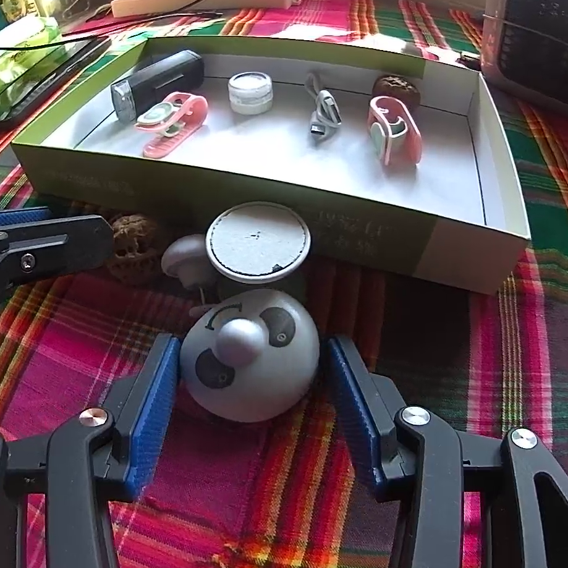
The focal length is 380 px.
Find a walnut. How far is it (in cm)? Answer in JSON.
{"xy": [135, 244], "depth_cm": 13.6}
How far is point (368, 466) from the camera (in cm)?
7.0
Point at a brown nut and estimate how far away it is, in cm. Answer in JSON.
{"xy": [397, 88], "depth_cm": 19.7}
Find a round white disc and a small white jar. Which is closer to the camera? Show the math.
Round white disc: at (258, 241), depth ≈ 12.2 cm
Small white jar: at (250, 93), depth ≈ 21.2 cm
Comparison: 12.2 < 21.2
Closer: round white disc
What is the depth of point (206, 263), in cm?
13.1
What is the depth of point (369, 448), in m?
0.071
